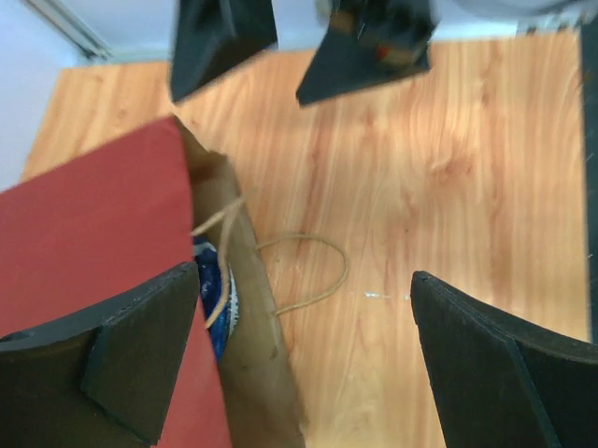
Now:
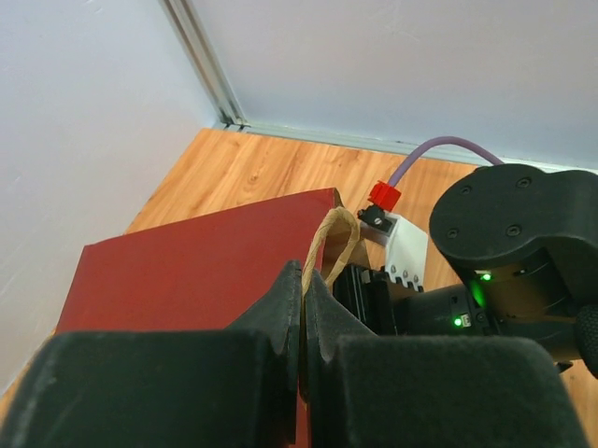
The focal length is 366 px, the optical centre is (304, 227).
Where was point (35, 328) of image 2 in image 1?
out of view
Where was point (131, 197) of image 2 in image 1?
[4, 160]
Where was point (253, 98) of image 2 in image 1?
[104, 22]
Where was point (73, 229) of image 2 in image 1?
out of view
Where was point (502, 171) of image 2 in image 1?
moved
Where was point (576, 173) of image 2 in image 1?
moved
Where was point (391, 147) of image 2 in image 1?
hidden
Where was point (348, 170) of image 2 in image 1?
hidden
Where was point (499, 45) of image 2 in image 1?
out of view
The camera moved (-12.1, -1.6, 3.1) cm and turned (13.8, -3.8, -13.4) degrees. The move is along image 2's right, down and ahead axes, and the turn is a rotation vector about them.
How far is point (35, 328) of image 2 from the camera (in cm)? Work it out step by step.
Same point in image 1: out of view, so can't triangulate
Depth ~ 44.2 cm
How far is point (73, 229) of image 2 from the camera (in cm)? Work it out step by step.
Same point in image 1: out of view, so can't triangulate
Depth ~ 45.9 cm
